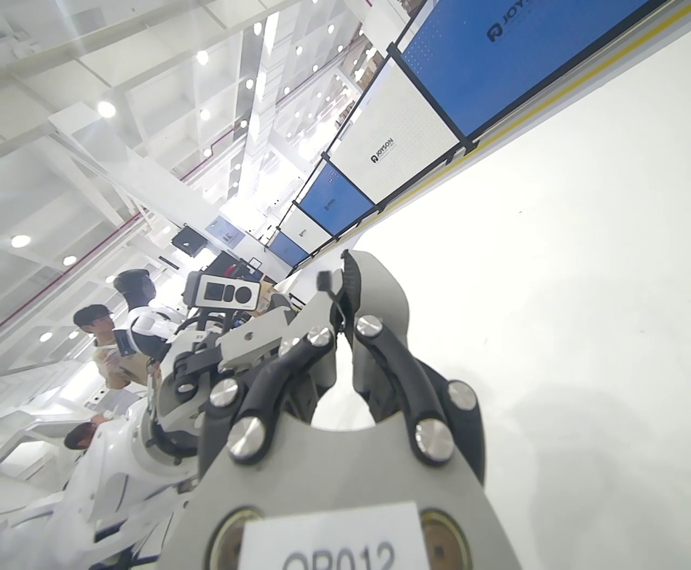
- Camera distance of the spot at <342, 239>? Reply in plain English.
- Around 4.04 m.
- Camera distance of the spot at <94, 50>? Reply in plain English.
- Around 3.82 m.
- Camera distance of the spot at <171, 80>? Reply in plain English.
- Around 5.01 m.
